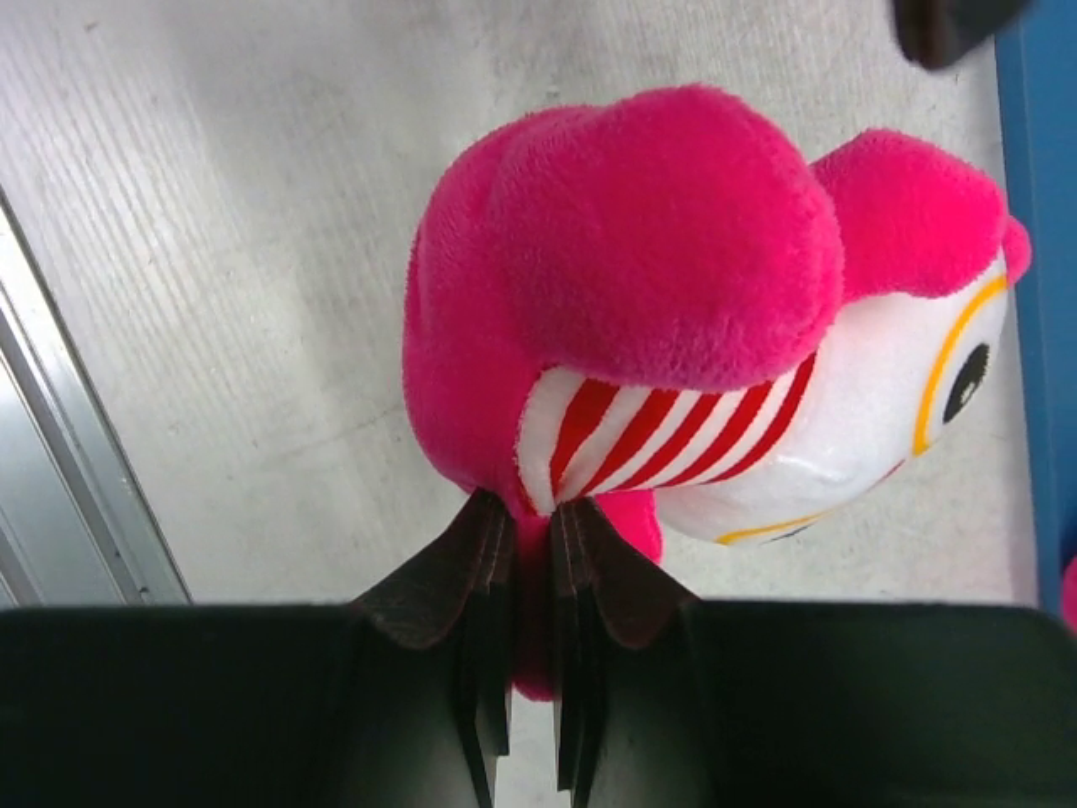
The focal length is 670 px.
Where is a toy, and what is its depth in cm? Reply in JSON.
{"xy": [690, 320], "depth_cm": 8.6}
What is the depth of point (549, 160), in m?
0.093
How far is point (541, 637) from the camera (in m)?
0.108
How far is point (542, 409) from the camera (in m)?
0.111
